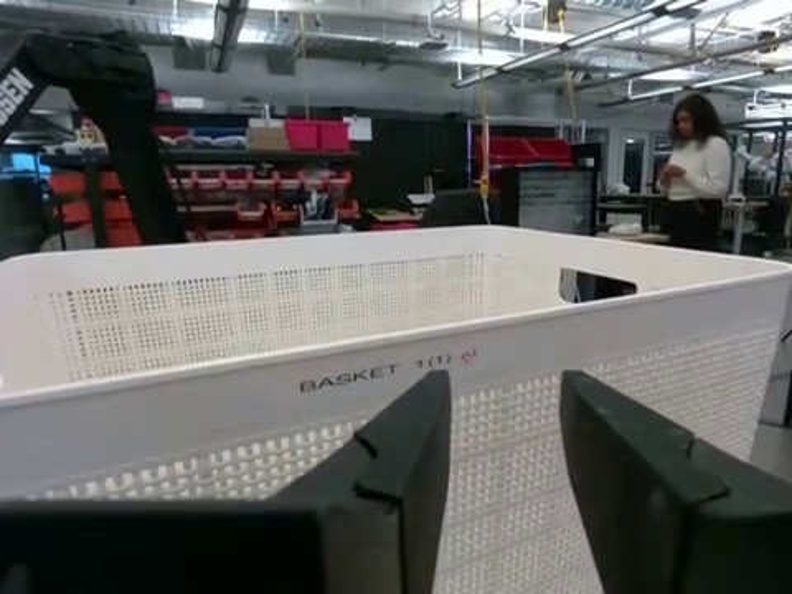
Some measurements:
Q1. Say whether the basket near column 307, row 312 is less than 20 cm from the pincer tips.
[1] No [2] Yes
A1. 1

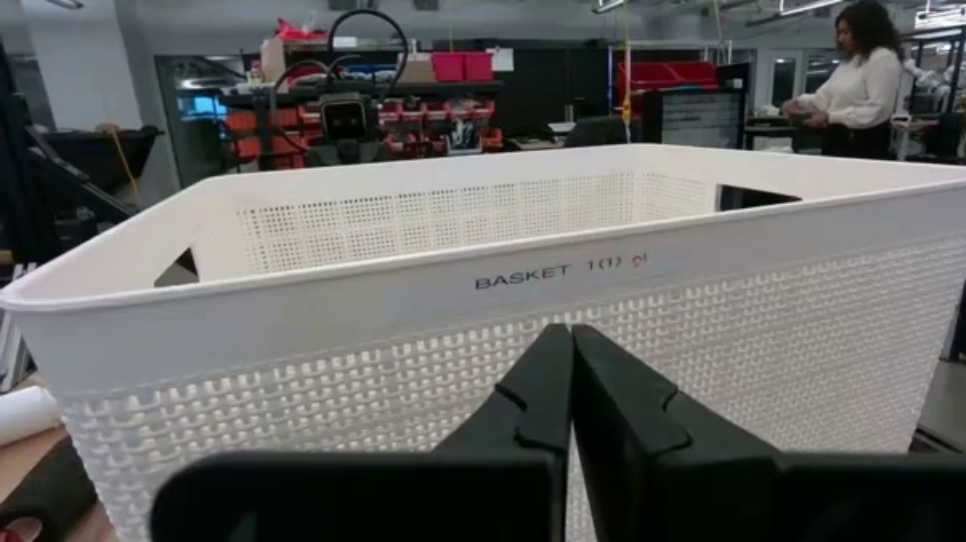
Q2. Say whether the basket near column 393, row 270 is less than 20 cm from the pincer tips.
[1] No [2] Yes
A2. 2

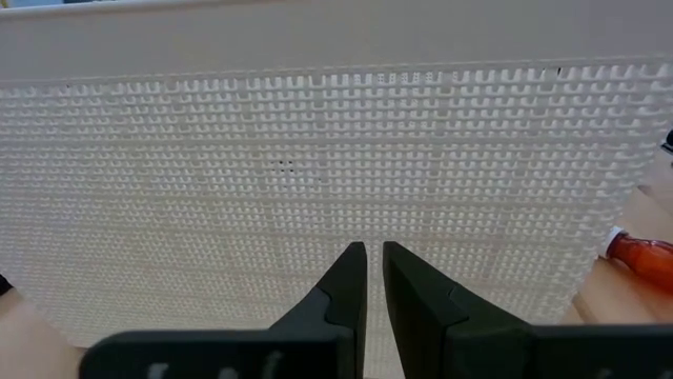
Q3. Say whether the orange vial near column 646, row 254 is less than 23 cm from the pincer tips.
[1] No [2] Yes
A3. 1

